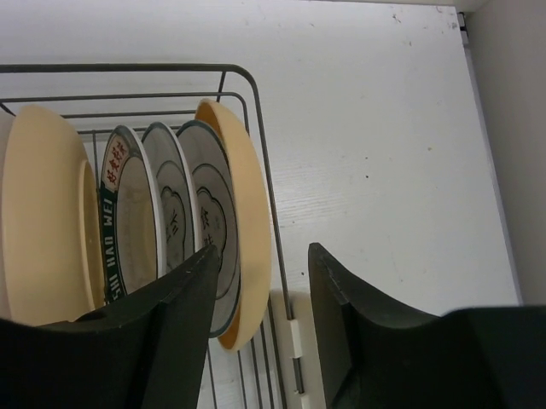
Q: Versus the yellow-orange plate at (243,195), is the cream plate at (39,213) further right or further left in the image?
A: left
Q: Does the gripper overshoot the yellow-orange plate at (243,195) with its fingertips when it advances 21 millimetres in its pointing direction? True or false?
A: false
